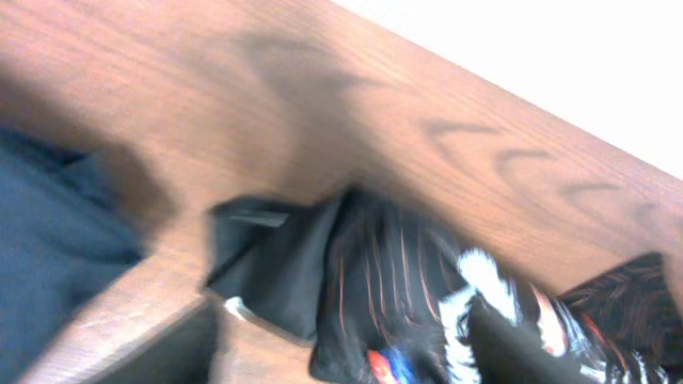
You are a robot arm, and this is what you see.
What distance lies between the dark fabric @ (69, 249) and the tips of the gripper in centimeters? -> 15.7cm
